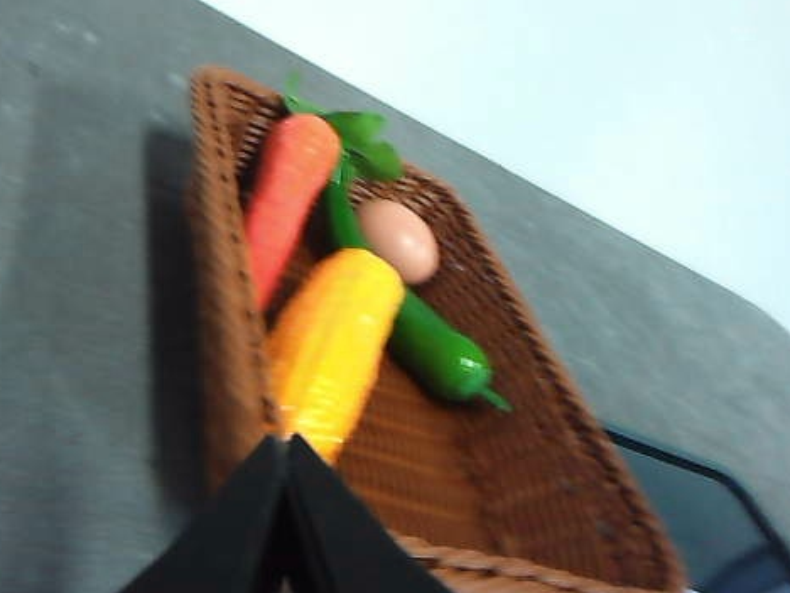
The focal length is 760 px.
How far would the fingers have to move in a straight line to touch the wicker basket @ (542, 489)?
Answer:
I'd put it at 25.0 cm.
What's the approach-axis offset to the corn from the fingertips?
Answer:
About 15.7 cm.
which one closer to gripper, the brownish egg or the orange-red carrot?
Answer:
The nearer one: the orange-red carrot.
How far should the end effector advance along its axis to be level with the long green vegetable?
Answer:
The long green vegetable is 22.9 cm ahead.
Give the horizontal offset in the image from the fingertips to the long green vegetable.
Answer:
Looks like 7.3 cm right.
